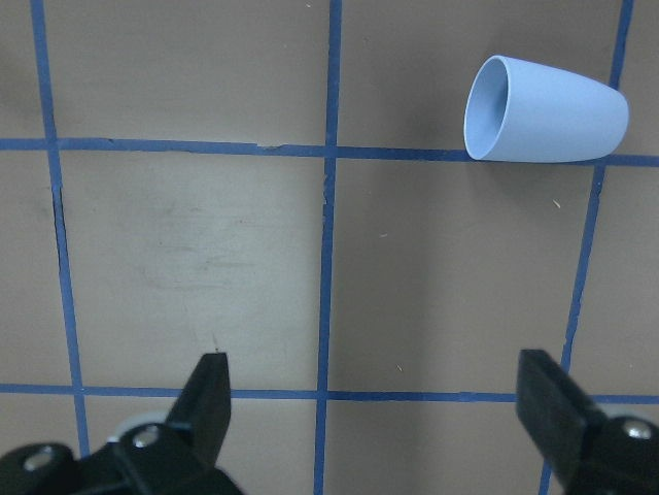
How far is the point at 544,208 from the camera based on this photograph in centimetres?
43.2

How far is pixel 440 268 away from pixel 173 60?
291 mm

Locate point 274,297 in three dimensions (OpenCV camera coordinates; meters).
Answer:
(-0.059, 0.048, 0.449)

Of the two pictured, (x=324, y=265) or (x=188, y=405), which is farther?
(x=324, y=265)

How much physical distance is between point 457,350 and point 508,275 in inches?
3.40

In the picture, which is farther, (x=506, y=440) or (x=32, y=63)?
(x=506, y=440)

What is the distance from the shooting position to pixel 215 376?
13.0 centimetres

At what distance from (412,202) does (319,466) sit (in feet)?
0.946

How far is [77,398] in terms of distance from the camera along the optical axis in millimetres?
472

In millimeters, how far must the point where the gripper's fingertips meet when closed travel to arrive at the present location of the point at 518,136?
249

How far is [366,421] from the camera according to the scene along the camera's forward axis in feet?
1.592

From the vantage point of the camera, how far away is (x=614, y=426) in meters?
0.101

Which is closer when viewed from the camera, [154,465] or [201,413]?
[154,465]

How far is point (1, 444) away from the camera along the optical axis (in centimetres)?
48.4

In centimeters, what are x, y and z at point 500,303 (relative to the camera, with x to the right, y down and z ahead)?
(15.4, 5.5, 45.5)

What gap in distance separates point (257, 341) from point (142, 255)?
0.132 meters

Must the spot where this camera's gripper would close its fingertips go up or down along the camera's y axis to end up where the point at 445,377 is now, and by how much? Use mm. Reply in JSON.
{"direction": "down", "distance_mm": 92}

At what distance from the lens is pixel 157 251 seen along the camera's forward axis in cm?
43.5

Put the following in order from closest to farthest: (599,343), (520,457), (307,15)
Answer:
(307,15)
(599,343)
(520,457)

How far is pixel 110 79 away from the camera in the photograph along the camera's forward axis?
39.6 centimetres

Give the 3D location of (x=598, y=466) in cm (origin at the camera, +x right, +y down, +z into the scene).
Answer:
(4.6, 3.9, 8.4)

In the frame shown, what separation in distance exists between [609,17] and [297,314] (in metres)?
0.366

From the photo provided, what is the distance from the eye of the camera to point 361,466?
49.9 centimetres

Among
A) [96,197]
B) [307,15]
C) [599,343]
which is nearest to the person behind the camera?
[307,15]

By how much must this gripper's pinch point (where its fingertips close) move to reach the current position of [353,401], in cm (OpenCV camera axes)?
(0.4, 11.6, 32.0)

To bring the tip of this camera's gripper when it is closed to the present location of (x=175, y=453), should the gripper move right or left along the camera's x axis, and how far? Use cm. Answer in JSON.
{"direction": "left", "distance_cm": 4.3}

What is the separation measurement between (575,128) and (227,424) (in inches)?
12.67
